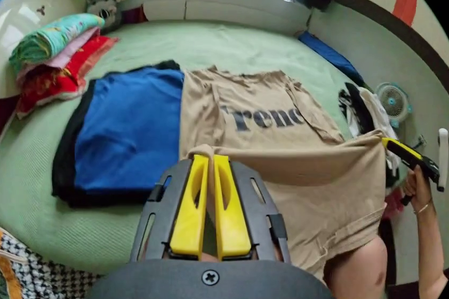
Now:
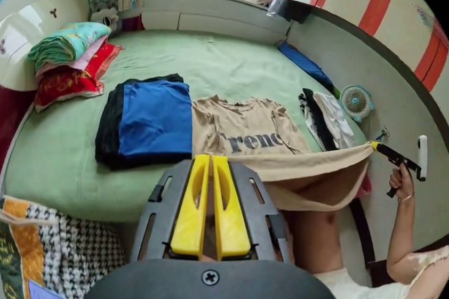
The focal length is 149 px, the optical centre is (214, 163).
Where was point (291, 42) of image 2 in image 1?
[314, 32]
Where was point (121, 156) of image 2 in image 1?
[80, 189]
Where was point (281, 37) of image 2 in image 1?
[302, 27]
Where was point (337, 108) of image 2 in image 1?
[383, 111]
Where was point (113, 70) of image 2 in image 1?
[101, 64]
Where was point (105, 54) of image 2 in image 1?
[94, 47]
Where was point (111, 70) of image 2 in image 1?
[99, 64]
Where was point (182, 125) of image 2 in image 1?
[168, 138]
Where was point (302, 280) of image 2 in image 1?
on the gripper
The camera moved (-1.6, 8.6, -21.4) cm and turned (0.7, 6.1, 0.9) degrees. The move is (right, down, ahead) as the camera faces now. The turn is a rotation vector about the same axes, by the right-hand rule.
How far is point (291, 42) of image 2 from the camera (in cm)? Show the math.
Match in image 1: (314, 32)
Lens distortion: too large to triangulate
Depth by eye ≈ 142.7 cm
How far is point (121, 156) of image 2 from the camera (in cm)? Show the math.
Match in image 1: (80, 189)
Lens distortion: too large to triangulate
Depth by eye ≈ 41.6 cm
